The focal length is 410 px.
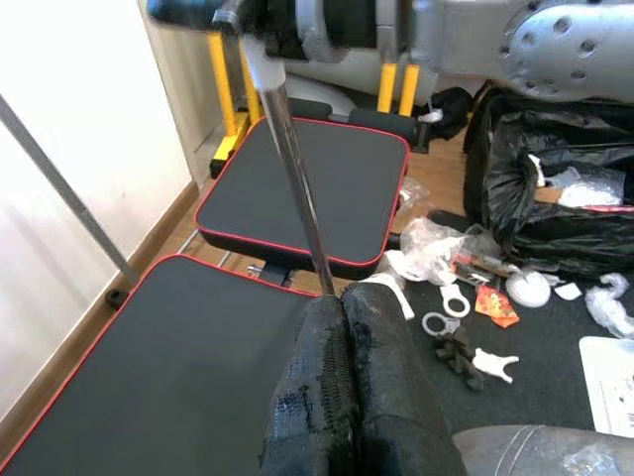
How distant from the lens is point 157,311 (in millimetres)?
439

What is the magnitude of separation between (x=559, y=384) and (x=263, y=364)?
2.301ft

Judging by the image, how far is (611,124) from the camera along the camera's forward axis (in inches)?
39.18

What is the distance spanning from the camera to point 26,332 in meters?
0.727

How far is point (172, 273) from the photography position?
473 millimetres

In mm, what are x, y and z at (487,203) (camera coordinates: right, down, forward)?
(360, -74, 892)

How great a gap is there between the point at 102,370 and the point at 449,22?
42.5 cm

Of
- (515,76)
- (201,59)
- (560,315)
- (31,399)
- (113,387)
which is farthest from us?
(201,59)

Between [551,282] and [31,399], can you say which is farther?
[551,282]

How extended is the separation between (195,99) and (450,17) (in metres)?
1.110

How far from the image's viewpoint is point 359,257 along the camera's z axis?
48.2 cm

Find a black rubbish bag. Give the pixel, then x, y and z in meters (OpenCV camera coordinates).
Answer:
(555, 212), at (0.508, -0.053, 0.886)

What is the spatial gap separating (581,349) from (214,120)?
1.179 metres

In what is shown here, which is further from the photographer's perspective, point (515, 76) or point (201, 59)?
point (201, 59)

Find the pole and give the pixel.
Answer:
(292, 169)

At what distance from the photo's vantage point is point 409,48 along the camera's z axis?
197 mm

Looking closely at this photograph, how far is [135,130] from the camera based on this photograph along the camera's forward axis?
889 mm

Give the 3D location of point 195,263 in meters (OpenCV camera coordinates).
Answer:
(-0.160, 0.032, 0.483)

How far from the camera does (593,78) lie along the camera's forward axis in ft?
0.560
